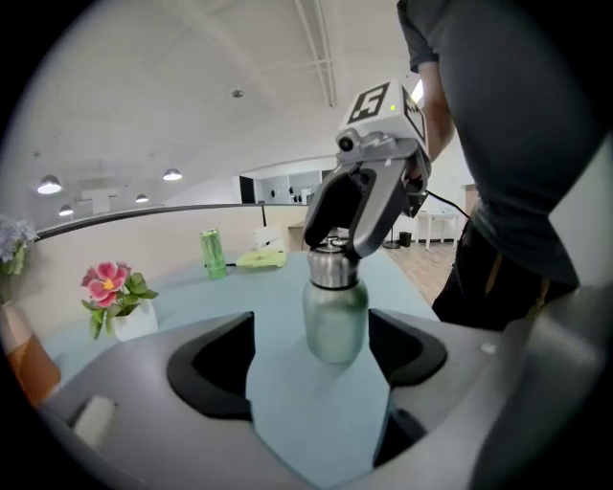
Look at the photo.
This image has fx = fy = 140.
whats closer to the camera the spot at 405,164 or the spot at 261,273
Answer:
The spot at 405,164
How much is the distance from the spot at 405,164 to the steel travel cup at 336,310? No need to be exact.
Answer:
Around 6 inches
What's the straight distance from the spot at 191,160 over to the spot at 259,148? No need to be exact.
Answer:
Around 100 inches
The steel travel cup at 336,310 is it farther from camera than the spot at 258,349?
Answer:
Nope
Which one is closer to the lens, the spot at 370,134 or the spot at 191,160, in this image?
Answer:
The spot at 370,134
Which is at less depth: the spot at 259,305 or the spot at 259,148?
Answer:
The spot at 259,305
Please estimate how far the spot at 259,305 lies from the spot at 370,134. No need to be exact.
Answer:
Around 13 inches
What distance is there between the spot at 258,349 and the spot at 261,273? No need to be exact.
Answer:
Around 11 inches
